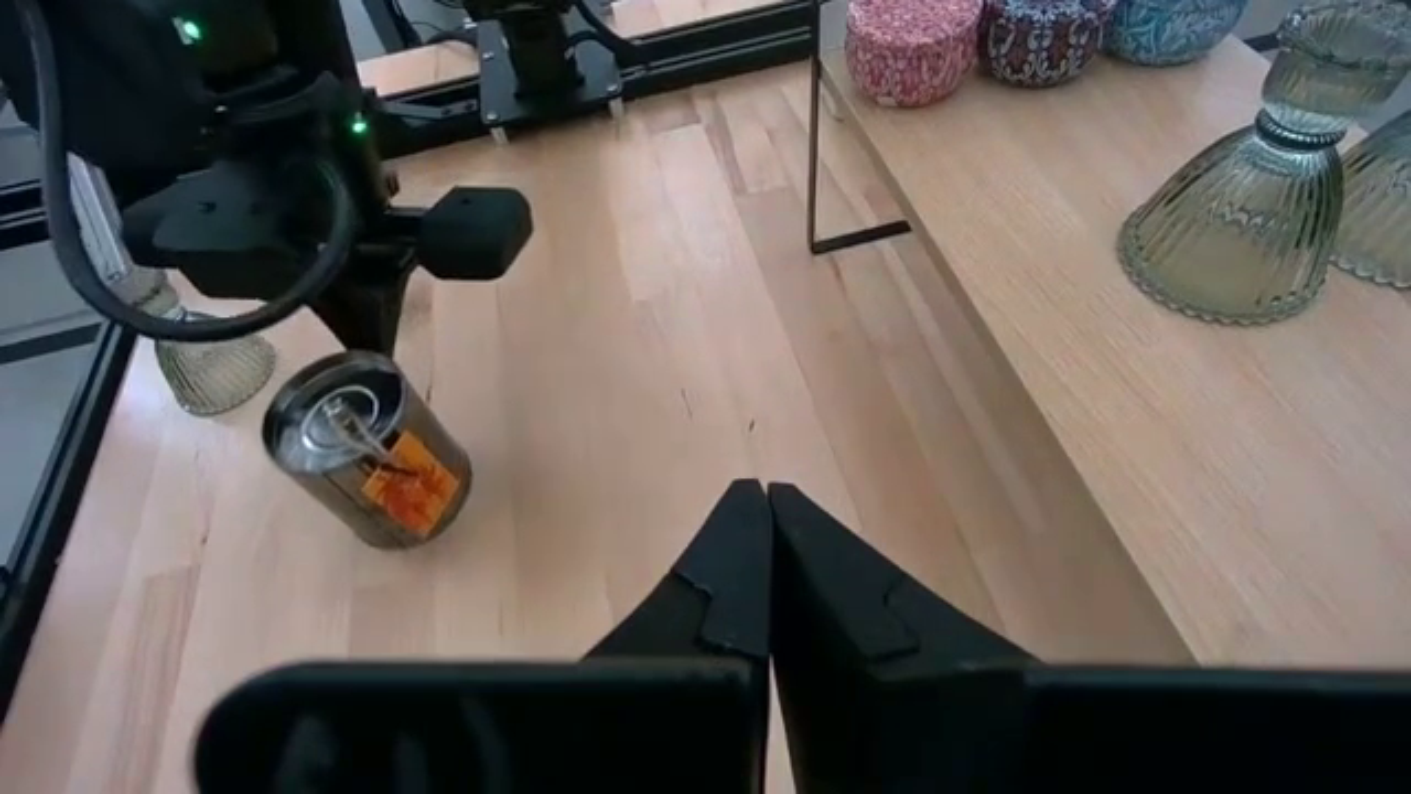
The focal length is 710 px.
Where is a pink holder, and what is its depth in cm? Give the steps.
Position in the image: (909, 45)
Endpoints: (845, 52), (975, 52)
Span in the image = 975 − 845 = 130 px
Real span ≈ 6.0 cm
Distance from the camera = focal length × real span / span in the image = 710 × 6.0 / 130 = 32.8 cm
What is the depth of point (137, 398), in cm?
50.7
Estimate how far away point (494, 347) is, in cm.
49.1
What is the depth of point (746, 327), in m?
0.475
